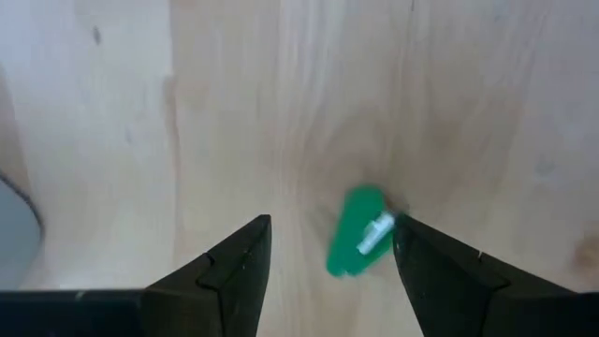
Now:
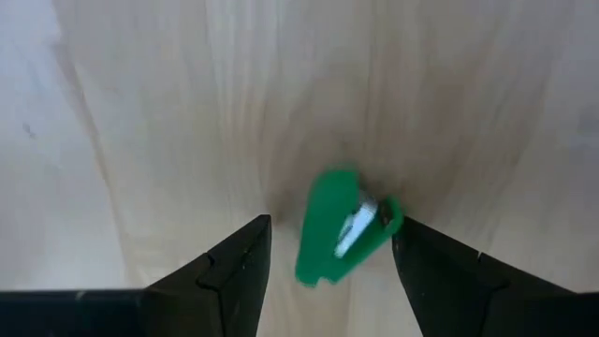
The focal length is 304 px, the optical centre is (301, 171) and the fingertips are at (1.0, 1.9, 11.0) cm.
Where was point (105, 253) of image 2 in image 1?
[162, 244]
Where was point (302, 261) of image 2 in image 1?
[332, 256]
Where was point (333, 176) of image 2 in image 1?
[357, 192]
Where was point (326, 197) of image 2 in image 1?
[351, 206]
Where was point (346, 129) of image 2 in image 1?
[369, 157]
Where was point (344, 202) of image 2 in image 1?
[367, 210]
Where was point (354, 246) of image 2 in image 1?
[375, 246]
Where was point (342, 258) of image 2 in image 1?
[365, 255]
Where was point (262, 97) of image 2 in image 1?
[308, 129]
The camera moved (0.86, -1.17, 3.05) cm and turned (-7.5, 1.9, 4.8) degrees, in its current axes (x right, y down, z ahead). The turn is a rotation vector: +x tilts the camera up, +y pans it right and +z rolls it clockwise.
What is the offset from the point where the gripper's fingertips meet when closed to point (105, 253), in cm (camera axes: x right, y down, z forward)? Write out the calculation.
In image 1: (162, 244)
Lens distortion: small
Without the rotation = (162, 244) rotated by (7.5, -1.9, -4.8) degrees = (158, 215)
Shift in x = 158 - 105 = 53 px
Pixels from centre = 158 - 301 = -143 px
Depth = (focal length * move right - pixels from centre * move ahead) / shift = (304 * 0.86 - (-143) * 3.05) / 53 = (261.44 - (-436.15)) / 53 = 697.59 / 53 = 13.2 cm
Right of the camera = (x - centre x) * depth / focal length = (105 - 301) * 13.2 / 304 = -8.5 cm
Down from the camera = (y - centre y) * depth / focal length = (253 - 171) * 13.2 / 304 = 3.6 cm
Offset = (right, down, depth) - fingertips = (-8.5, 3.6, 13.2) - (1.0, 1.9, 11.0) = (-9.5, 1.7, 2.2) cm
Between the fingers? no
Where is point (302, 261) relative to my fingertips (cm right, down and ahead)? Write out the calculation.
In image 1: (332, 256)
Lens distortion: small
Without the rotation = (332, 256) rotated by (7.5, -1.9, -4.8) degrees = (326, 212)
Shift in y = 212 - 261 = -49 px
Pixels from centre = 212 - 171 = 41 px
Depth = (focal length * move down - pixels from centre * move ahead) / shift = (304 * (-1.17) - 41 * 3.05) / (-49) = (-355.68 - 125.05) / (-49) = -480.73 / (-49) = 9.8 cm
Right of the camera = (x - centre x) * depth / focal length = (302 - 301) * 9.8 / 304 = 0.0 cm
Down from the camera = (y - centre y) * depth / focal length = (261 - 171) * 9.8 / 304 = 2.9 cm
Offset = (right, down, depth) - fingertips = (0.0, 2.9, 9.8) - (1.0, 1.9, 11.0) = (-1.0, 1.0, -1.2) cm
Between the fingers? yes
